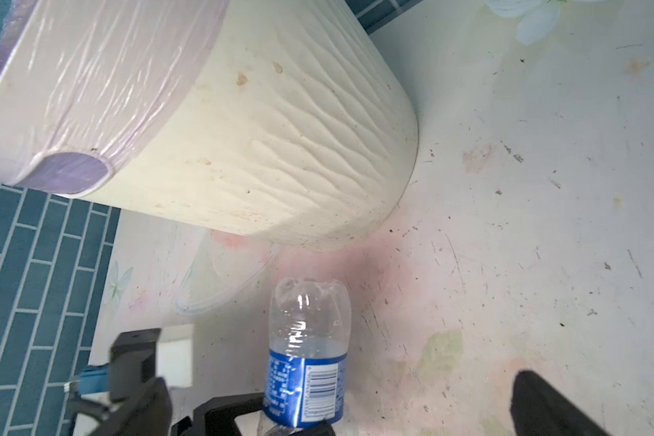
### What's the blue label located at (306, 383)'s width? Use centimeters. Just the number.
5.3

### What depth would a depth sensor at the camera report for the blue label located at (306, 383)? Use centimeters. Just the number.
22.5

